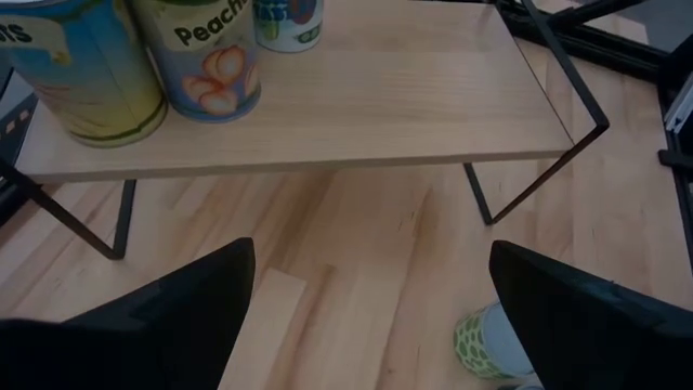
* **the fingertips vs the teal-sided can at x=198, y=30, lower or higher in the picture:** lower
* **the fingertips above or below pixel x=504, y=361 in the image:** above
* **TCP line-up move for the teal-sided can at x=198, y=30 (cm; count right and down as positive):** (-9.2, -7.6)
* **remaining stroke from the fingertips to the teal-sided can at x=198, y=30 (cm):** 11.0
